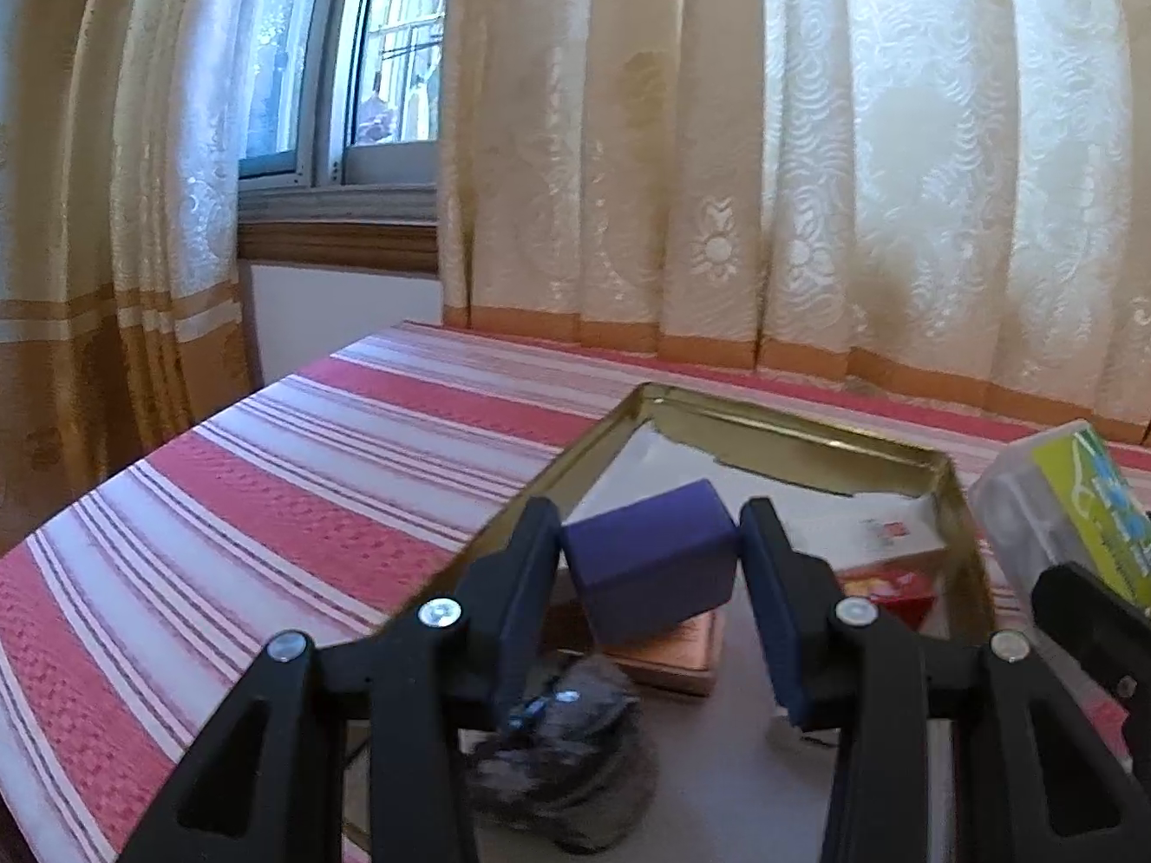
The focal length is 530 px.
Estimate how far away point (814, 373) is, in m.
0.496
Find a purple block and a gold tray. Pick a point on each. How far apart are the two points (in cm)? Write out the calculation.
Purple block: at (655, 562), depth ~ 10.9 cm
Gold tray: at (824, 456), depth ~ 30.9 cm
Gap across the image ~ 10.7 cm
Depth gap = 30.9 - 10.9 = 20.0 cm
Total distance = sqrt(gap across the image**2 + depth gap**2) = sqrt(10.7**2 + 20.0**2) = 22.7 cm
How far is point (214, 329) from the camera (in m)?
0.604
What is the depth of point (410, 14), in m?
0.625
